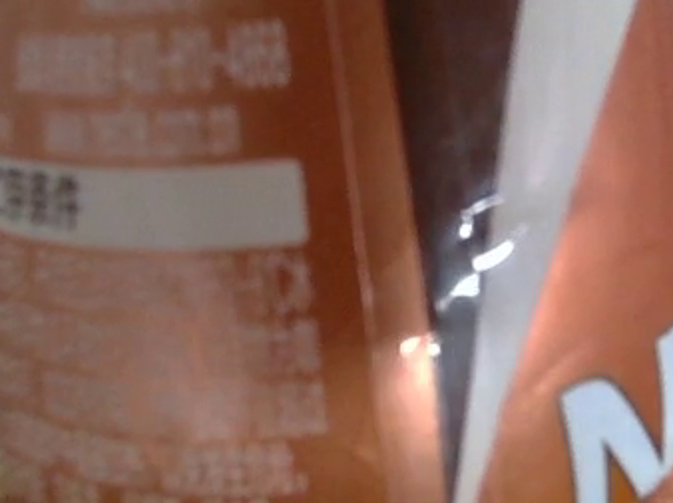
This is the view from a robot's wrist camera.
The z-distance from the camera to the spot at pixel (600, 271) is 0.059 m.
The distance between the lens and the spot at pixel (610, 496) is 0.060 m.
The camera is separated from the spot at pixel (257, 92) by 0.053 m.
